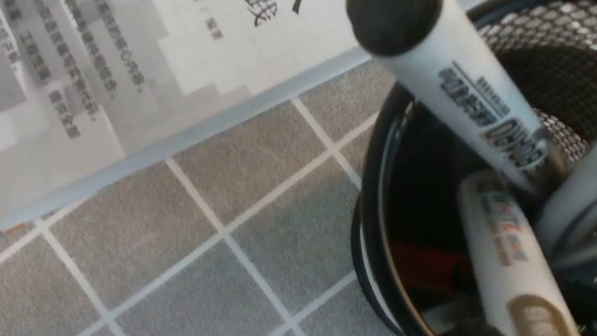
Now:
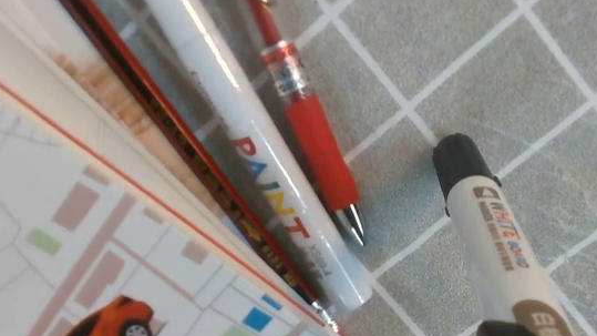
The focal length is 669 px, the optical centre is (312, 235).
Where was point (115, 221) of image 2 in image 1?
out of view
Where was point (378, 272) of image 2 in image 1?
out of view
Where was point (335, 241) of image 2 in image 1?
out of view
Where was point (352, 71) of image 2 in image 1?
out of view
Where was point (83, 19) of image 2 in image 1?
out of view
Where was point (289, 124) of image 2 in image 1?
out of view
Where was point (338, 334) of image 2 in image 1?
out of view
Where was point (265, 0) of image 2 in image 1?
out of view
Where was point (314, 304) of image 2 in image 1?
out of view
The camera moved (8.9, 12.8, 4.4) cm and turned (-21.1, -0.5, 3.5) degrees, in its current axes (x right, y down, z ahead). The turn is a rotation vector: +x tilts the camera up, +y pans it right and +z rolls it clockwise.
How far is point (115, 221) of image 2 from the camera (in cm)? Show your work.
Same point in image 1: out of view, so can't triangulate
Depth ≈ 19.5 cm
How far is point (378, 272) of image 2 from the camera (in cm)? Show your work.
Same point in image 1: out of view, so can't triangulate
Depth ≈ 23.7 cm
